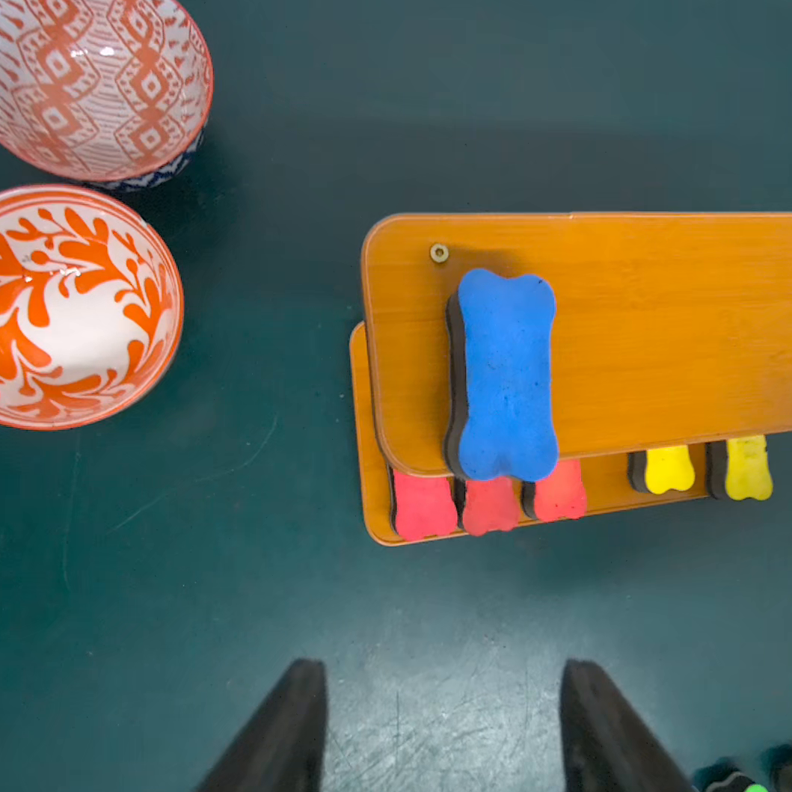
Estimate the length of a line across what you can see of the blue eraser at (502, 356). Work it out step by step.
Real size ≈ 6.6 cm
Edge pixels: (501, 476), (504, 278)
Apparent size = sqrt((504 - 501)^2 + (476 - 278)^2) = 198 px
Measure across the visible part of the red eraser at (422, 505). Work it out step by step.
Real size ≈ 3.7 cm
Edge pixels: (392, 505), (455, 505)
Apparent size = 455 - 392 = 63 px
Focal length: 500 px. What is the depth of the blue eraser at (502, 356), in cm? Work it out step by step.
Distance = focal length * real size / apparent size = 500 * 6.6 / 198 = 16.7 cm
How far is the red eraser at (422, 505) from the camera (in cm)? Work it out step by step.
Distance = focal length * real size / apparent size = 500 * 3.7 / 63 = 29.4 cm
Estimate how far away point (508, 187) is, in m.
0.367
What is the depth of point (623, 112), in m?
0.398
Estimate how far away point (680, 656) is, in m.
0.350
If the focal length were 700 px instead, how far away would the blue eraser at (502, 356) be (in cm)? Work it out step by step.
Distance = focal length * real size / apparent size = 700 * 6.6 / 198 = 23.3 cm
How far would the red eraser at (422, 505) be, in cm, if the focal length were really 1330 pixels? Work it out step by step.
Distance = focal length * real size / apparent size = 1330 * 3.7 / 63 = 78.1 cm
